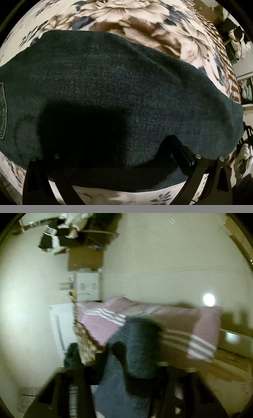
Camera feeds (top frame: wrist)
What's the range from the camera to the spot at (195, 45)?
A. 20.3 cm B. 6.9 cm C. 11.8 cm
C.
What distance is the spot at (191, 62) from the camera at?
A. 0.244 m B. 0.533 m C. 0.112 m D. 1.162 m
C.
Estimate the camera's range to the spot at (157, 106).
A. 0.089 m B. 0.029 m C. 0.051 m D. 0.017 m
A.
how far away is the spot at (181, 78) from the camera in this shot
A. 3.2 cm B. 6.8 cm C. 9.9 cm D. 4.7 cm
C.
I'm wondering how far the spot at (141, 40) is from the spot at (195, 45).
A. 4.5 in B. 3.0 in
A.
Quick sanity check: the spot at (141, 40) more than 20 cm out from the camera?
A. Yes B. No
B.
